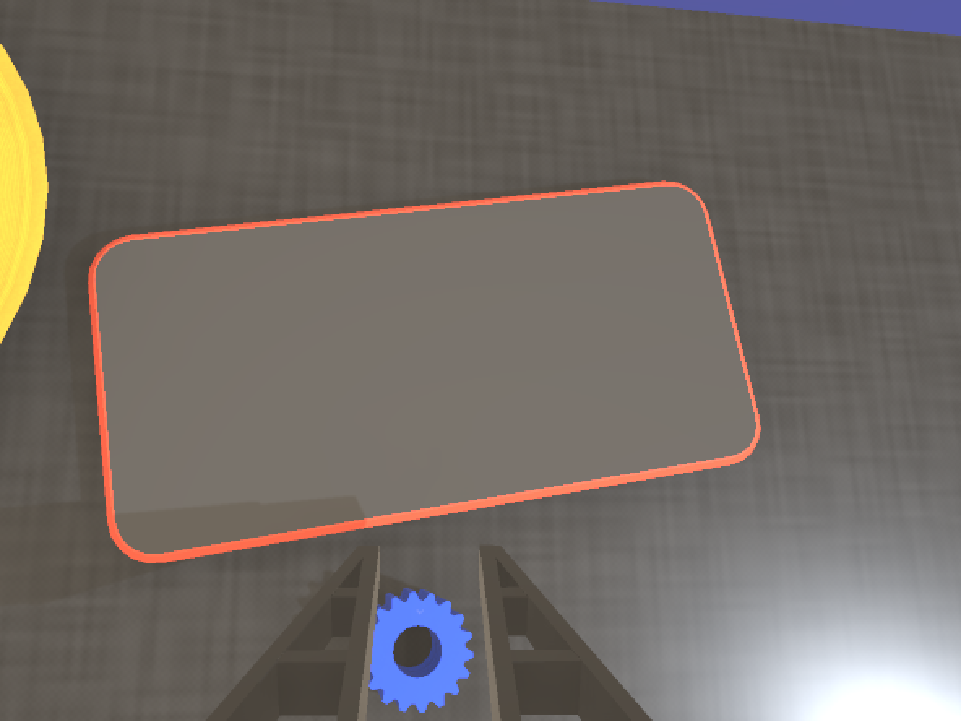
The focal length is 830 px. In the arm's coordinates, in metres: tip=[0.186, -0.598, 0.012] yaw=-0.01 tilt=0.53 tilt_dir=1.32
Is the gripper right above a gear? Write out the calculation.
Gear: at (440, 655)
Spot straight below the gripper: (410, 556)
Gap right in the picture ≈ 0.005 m
Gap up in the picture ≈ -0.021 m
Picture right, in the arm's axes = (cos(yaw), sin(yaw)) = (cos(-0.01), sin(-0.01)) = (1.000, -0.010)
Picture up, in the arm's axes = (-sin(yaw), cos(yaw)) = (0.010, 1.000)
Move = gap right × picture right + gap up × picture up = 0.005 × (1.000, -0.010) + (-0.021) × (0.010, 1.000) = (0.005, -0.021) m
Target = tip + move = (0.186, -0.598) + (0.005, -0.021) = (0.191, -0.619) m
Distance to move = √(0.005² + (-0.021)²) = 0.022 m
Lined up (within 0.02 m)? 0.022 ≥ 0.02, so no
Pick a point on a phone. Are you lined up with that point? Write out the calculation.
Phone: at (409, 364)
Spot straight below the gripper: (410, 556)
Gap right in the picture ≈ -0.001 m
Gap up in the picture ≈ 0.045 m
Picture right, in the arm's axes = (cos(yaw), sin(yaw)) = (cos(-0.01), sin(-0.01)) = (1.000, -0.010)
Picture up, in the arm's axes = (-sin(yaw), cos(yaw)) = (0.010, 1.000)
Move = gap right × picture right + gap up × picture up = -0.001 × (1.000, -0.010) + 0.045 × (0.010, 1.000) = (-0.001, 0.045) m
Target = tip + move = (0.186, -0.598) + (-0.001, 0.045) = (0.185, -0.553) m
Distance to move = √((-0.001)² + 0.045²) = 0.045 m
Lined up (within 0.02 m)? 0.045 ≥ 0.02, so no
